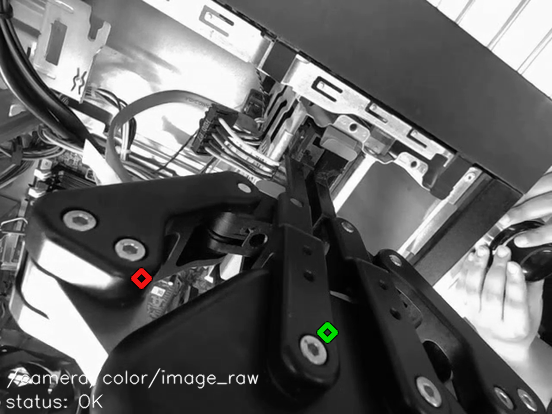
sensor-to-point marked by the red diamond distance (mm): 68
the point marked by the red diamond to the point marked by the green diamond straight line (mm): 39
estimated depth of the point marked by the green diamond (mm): 69
